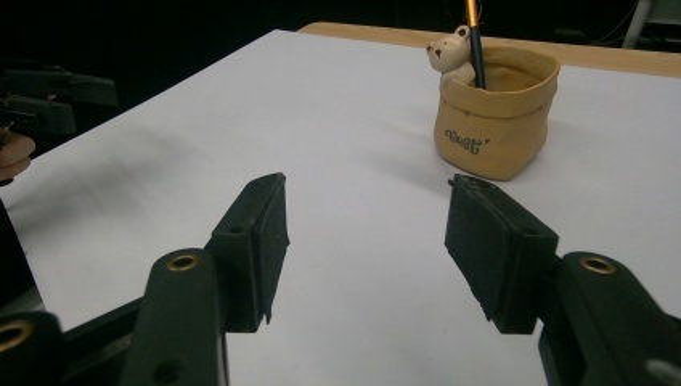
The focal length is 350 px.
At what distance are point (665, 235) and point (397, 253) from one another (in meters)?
0.162

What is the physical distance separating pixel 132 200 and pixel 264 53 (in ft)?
1.118

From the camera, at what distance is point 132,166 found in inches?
16.06

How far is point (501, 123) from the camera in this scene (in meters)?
0.235

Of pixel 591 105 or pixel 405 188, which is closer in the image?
pixel 405 188

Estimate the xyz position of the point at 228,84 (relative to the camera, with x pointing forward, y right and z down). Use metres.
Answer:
(0.522, -0.166, -0.162)

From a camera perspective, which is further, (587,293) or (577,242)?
(577,242)

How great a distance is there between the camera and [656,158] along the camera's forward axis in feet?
0.842

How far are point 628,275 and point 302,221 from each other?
0.780 ft

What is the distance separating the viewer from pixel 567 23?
173.4 cm

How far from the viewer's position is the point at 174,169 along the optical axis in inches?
15.11

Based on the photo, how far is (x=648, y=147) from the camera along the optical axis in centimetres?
26.6

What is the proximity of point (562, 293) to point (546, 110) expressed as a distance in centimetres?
21.7

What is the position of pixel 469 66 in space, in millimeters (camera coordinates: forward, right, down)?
(246, 92, -89)

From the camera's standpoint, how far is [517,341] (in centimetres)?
18.7

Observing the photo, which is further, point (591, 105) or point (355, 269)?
point (591, 105)

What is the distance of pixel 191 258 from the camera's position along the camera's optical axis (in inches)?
2.79
